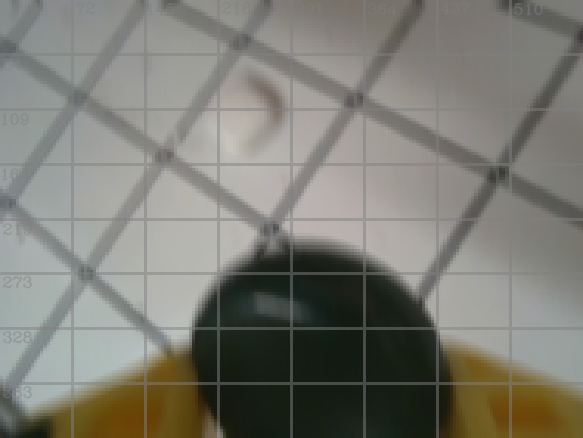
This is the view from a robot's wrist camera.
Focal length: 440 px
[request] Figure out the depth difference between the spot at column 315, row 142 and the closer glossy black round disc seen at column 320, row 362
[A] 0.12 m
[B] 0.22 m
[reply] [B] 0.22 m
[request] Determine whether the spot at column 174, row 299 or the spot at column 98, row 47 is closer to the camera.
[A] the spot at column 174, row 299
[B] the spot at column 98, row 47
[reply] [A] the spot at column 174, row 299
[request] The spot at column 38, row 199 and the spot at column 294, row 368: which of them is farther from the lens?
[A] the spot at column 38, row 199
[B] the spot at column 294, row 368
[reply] [A] the spot at column 38, row 199
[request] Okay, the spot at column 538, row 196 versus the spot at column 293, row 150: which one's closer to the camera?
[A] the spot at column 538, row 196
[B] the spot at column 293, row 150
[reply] [A] the spot at column 538, row 196
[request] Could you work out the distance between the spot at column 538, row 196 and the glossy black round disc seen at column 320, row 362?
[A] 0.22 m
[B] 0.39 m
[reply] [A] 0.22 m
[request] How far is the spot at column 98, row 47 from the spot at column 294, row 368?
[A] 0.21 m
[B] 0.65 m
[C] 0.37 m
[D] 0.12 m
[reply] [C] 0.37 m
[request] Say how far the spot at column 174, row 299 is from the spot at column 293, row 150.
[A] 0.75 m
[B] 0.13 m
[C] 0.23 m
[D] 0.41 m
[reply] [B] 0.13 m
